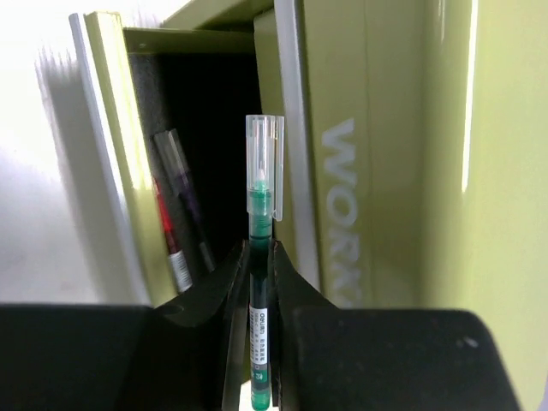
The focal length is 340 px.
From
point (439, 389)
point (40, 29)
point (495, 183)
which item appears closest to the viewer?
point (439, 389)

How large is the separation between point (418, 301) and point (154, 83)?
0.664 ft

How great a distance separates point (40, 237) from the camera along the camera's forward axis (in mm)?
211

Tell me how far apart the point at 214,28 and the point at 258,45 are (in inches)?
1.41

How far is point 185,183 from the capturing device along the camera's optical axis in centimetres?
24.2

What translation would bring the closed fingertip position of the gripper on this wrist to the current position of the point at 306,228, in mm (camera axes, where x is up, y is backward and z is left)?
(8, -14, -22)

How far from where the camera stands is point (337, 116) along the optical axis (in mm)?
129

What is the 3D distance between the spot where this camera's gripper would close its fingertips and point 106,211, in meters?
0.139

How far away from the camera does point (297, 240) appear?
17.2cm

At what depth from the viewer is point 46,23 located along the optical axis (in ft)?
0.639

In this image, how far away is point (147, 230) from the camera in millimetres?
173

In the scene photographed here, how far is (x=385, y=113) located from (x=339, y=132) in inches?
0.89

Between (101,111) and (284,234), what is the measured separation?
4.34 inches

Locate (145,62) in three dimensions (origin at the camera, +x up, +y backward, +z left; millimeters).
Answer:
(95, -214, 83)

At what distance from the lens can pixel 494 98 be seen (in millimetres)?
103

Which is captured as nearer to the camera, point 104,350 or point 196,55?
point 104,350

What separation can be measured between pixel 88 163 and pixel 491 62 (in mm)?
223

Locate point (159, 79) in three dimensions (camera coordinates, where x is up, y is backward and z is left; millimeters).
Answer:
(87, -221, 76)

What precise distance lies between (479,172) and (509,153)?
0.022 meters

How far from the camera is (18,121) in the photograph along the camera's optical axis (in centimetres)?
19.5

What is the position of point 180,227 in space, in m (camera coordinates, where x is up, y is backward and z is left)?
(-0.012, -0.247, 0.069)

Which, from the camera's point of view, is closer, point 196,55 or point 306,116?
point 306,116

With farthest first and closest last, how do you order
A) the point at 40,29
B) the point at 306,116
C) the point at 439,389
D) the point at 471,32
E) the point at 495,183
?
the point at 40,29
the point at 306,116
the point at 495,183
the point at 471,32
the point at 439,389

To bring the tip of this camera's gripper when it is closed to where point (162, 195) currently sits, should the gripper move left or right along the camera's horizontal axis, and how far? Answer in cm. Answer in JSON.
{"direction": "left", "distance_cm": 7.4}

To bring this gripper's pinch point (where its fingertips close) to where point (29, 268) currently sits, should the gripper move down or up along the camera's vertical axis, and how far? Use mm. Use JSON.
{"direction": "down", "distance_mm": 20}

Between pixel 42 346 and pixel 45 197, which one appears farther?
pixel 45 197

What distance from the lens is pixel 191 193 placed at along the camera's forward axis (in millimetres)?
245
